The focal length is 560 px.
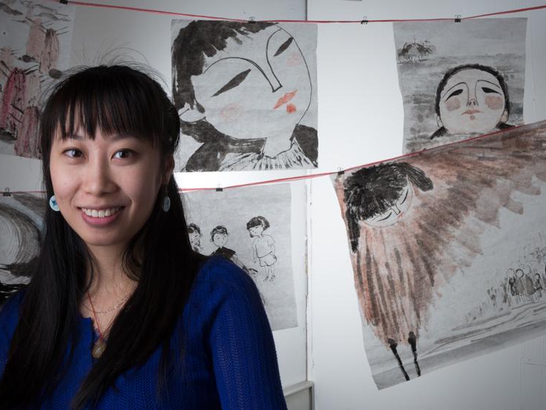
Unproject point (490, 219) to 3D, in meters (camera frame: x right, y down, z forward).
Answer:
(0.70, 0.05, 1.86)

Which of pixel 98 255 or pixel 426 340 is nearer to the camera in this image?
pixel 98 255

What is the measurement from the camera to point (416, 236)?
194 cm

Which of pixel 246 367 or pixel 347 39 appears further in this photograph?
pixel 347 39

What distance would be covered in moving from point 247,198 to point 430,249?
0.65m

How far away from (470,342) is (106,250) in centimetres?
138

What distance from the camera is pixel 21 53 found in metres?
1.39

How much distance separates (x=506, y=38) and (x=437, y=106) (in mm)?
290

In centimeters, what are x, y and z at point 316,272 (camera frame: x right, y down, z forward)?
(17, 26, 217)

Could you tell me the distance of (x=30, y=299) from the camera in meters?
1.02

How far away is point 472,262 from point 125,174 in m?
1.36

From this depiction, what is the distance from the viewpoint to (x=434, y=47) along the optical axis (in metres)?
1.92

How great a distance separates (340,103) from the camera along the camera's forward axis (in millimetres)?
2069

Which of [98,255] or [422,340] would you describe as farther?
[422,340]

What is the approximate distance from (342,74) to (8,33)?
1158mm

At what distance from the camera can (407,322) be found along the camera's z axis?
77.3 inches

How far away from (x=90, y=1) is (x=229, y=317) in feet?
3.65

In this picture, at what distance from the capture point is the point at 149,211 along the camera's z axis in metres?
0.93

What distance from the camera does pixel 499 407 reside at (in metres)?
1.87

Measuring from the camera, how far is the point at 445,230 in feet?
6.27

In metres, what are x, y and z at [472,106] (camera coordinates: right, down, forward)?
(0.65, -0.32, 1.88)
